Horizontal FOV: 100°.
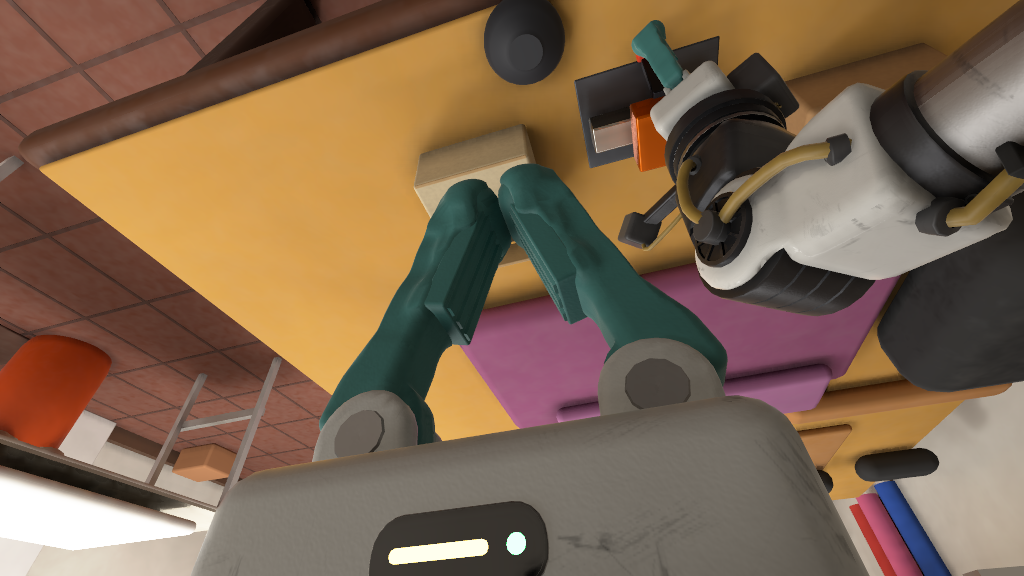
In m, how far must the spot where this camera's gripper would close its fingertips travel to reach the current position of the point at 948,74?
0.145

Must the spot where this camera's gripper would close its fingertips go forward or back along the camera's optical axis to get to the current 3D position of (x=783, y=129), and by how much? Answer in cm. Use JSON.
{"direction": "forward", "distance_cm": 11.7}

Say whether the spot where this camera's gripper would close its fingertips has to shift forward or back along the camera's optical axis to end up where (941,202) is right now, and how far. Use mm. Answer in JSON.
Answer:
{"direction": "forward", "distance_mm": 18}

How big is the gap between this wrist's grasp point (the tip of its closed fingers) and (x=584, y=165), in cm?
52.0

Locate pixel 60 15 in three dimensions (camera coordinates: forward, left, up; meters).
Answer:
(1.140, 1.195, 0.721)

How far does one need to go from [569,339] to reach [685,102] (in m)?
0.595

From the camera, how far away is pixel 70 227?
65.12 inches

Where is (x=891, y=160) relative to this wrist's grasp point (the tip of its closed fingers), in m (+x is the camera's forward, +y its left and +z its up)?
(0.024, -0.130, 0.019)

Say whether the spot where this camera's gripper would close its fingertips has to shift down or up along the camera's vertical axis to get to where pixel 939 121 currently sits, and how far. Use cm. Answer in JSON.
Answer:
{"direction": "up", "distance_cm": 2.8}

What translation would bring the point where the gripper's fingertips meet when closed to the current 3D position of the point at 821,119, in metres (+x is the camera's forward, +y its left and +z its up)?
(0.049, -0.124, 0.043)

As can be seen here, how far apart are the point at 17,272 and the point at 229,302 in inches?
74.01

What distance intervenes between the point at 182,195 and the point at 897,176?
77.2 centimetres

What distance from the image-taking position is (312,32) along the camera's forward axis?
498 millimetres

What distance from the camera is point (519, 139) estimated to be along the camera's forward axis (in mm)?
534

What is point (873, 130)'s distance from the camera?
15.0 cm

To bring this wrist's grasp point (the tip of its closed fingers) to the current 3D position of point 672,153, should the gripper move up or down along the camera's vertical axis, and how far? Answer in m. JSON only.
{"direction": "up", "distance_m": 0.061}

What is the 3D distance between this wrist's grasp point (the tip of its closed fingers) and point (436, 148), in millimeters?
497

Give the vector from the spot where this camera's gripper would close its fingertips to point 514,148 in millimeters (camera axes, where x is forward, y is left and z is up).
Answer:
(404, -5, 146)

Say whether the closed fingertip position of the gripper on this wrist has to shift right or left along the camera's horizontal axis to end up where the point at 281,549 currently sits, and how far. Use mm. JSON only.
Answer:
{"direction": "left", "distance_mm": 24}

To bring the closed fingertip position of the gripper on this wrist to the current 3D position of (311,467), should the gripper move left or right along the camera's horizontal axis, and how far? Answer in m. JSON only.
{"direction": "left", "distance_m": 0.024}
